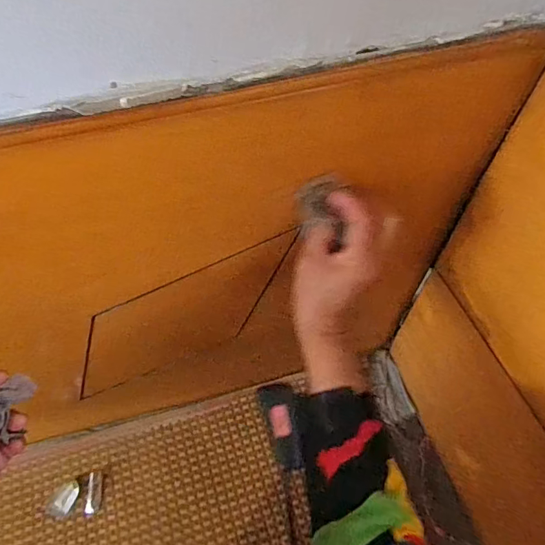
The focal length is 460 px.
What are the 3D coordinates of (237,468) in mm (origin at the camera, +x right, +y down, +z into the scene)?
(-54, 292, 707)

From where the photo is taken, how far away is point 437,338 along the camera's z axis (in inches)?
24.82

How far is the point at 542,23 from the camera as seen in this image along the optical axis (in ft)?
1.095

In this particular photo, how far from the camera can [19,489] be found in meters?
0.679

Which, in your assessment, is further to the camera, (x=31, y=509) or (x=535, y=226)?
(x=31, y=509)

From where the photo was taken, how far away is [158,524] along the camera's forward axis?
66.6cm

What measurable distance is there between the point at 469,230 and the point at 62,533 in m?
0.670

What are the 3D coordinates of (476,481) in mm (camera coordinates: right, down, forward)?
(273, 280, 660)

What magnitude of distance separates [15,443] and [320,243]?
11.66 inches

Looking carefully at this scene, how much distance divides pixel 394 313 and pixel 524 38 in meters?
0.490

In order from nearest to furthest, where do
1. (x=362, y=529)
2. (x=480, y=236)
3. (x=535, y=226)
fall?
(x=362, y=529)
(x=535, y=226)
(x=480, y=236)

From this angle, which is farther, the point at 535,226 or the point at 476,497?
the point at 476,497

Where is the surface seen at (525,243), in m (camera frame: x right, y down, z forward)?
(0.229, -0.027, 0.435)

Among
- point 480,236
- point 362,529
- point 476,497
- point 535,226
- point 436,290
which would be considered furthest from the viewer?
point 476,497

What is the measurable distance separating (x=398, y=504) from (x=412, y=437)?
0.387 m

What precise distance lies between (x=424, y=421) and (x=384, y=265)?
1.402 ft

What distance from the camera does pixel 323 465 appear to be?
1.271 feet

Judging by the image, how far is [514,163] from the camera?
0.410 metres

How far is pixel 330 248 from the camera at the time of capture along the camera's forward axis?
1.317ft

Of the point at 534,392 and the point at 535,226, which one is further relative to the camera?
the point at 534,392

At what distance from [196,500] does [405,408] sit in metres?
0.344

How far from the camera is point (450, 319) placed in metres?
0.585

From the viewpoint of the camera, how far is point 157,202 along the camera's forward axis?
375mm
